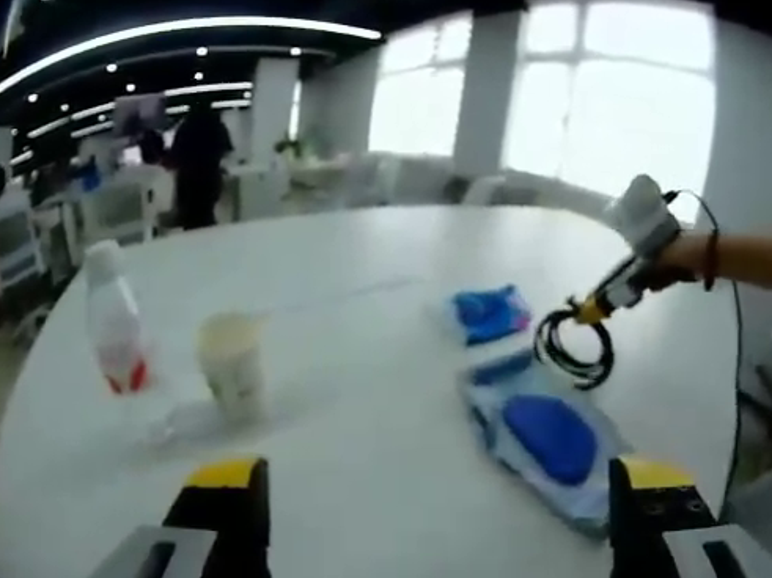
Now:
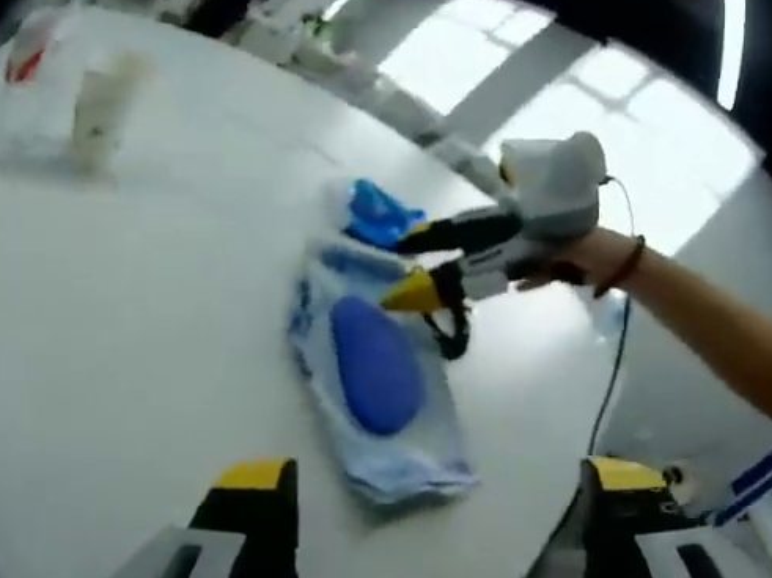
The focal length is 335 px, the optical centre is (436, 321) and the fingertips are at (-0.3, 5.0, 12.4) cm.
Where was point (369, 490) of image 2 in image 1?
[587, 522]
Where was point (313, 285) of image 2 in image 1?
[481, 406]
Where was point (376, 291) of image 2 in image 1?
[522, 381]
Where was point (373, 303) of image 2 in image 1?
[526, 391]
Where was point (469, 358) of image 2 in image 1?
[615, 372]
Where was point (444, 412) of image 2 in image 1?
[610, 436]
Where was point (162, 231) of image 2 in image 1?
[349, 435]
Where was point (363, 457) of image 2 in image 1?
[578, 503]
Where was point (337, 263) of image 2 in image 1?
[483, 379]
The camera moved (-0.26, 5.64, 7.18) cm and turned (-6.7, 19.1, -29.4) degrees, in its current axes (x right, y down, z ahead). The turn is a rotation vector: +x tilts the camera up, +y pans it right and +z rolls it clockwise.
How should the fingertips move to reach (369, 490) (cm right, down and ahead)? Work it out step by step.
In image 1: (587, 522)
Lens distortion: too large to triangulate
Estimated depth ~ 15.3 cm
Right of the camera ~ -3.5 cm
Down from the camera ~ 8.7 cm
From the fingertips = (right, down, depth) - fingertips = (-3.5, 8.7, 15.3) - (-0.3, 5.0, 12.4) = (-3.2, 3.7, 2.9) cm
If I closed now, would that point be between the fingertips? no
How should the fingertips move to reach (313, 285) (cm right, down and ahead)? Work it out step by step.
In image 1: (481, 406)
Lens distortion: too large to triangulate
Estimated depth ~ 23.2 cm
Right of the camera ~ -9.0 cm
Down from the camera ~ -2.6 cm
From the fingertips = (right, down, depth) - fingertips = (-9.0, -2.6, 23.2) - (-0.3, 5.0, 12.4) = (-8.7, -7.6, 10.8) cm
If I closed now, would that point be between the fingertips? no
